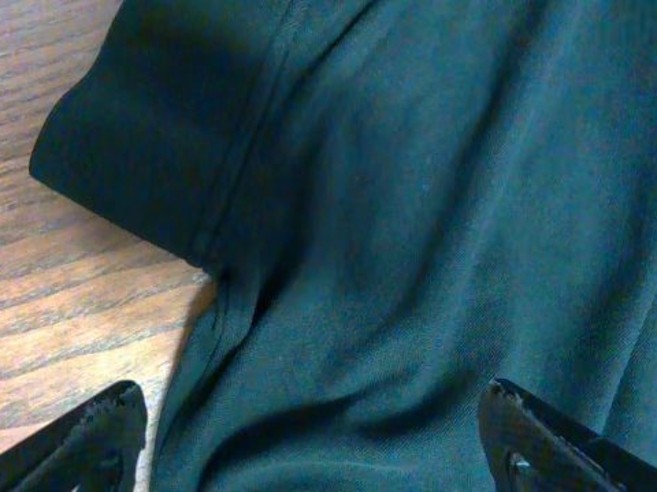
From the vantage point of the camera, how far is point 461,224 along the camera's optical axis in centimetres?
18.7

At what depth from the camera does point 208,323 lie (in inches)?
6.67

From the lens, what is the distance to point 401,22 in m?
0.19

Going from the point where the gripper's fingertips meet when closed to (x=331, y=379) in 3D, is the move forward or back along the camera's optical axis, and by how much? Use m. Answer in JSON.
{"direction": "forward", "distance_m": 0.081}

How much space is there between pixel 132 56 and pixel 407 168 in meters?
0.12

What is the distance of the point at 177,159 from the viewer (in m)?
0.17

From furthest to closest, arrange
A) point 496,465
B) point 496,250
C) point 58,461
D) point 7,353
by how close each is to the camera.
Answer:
point 496,250
point 7,353
point 496,465
point 58,461

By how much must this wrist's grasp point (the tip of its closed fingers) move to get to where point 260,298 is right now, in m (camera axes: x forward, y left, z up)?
(0.077, 0.023, 0.013)

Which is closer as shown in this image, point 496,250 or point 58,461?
point 58,461

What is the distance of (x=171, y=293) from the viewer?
0.553 feet

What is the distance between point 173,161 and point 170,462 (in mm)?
114

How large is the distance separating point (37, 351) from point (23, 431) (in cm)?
2.9

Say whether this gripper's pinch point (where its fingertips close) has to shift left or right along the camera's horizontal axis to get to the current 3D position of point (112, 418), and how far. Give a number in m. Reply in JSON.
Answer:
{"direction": "left", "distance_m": 0.035}

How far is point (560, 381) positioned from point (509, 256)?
5.9 cm

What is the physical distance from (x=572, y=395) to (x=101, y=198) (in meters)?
0.21

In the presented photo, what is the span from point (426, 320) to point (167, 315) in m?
0.10

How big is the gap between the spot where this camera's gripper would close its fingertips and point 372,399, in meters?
0.09

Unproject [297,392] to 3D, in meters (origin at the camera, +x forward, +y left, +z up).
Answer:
(0.173, 0.012, -0.058)

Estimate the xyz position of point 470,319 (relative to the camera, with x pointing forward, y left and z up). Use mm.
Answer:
(187, -59, -31)

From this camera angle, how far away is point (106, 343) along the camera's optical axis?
0.537 feet

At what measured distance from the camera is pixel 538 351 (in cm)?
19.2

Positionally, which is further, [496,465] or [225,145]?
[225,145]

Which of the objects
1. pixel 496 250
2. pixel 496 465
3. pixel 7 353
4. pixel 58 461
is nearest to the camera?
pixel 58 461

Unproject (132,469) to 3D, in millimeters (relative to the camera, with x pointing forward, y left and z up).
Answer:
(88, 40, -45)

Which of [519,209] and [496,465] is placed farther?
[519,209]

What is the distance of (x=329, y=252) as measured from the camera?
17.7cm

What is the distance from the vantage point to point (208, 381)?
168 millimetres
